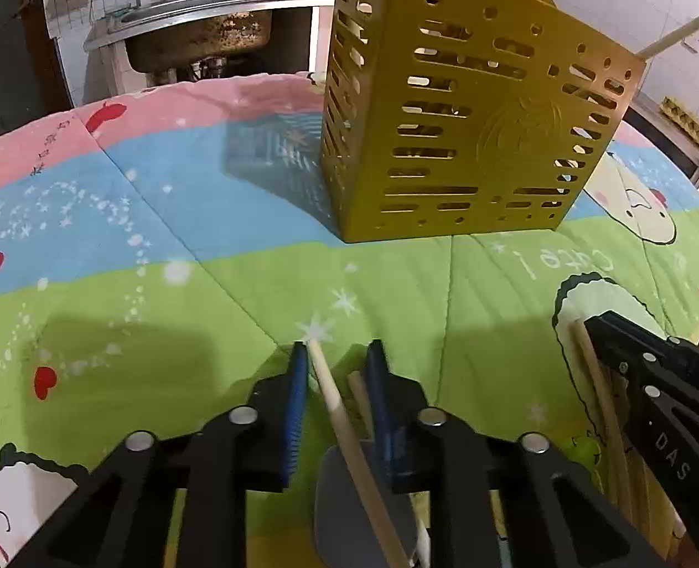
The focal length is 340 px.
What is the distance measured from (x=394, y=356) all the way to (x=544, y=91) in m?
0.129

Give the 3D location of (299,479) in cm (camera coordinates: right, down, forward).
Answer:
(-1.6, 6.6, 10.1)

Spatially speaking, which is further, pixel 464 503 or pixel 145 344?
pixel 145 344

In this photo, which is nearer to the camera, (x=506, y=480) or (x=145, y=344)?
(x=506, y=480)

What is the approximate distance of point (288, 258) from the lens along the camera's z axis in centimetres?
15.1

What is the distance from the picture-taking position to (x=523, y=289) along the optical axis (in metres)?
0.158

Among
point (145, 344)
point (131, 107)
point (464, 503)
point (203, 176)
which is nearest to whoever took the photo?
point (464, 503)

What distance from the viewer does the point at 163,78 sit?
0.872m

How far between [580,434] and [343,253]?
140mm

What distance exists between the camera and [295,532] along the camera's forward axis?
9.0 centimetres

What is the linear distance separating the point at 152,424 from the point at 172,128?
0.632 ft

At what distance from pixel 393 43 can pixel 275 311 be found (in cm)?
10.9

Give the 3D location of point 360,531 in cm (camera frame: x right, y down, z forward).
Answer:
(0.4, 7.7, 8.7)

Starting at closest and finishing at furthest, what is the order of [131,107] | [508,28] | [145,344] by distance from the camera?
[508,28] < [145,344] < [131,107]

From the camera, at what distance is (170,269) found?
13.8 cm

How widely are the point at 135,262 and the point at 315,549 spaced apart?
141mm

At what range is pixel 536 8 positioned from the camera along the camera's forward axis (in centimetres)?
7.8

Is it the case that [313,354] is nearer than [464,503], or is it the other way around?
[464,503]

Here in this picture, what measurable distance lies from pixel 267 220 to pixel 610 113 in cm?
19.1

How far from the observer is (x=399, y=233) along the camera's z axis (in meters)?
0.169

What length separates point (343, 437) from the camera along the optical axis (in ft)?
0.344

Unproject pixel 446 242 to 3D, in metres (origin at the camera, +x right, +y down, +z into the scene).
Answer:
(0.051, -0.021, 0.174)

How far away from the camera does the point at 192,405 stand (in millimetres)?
109
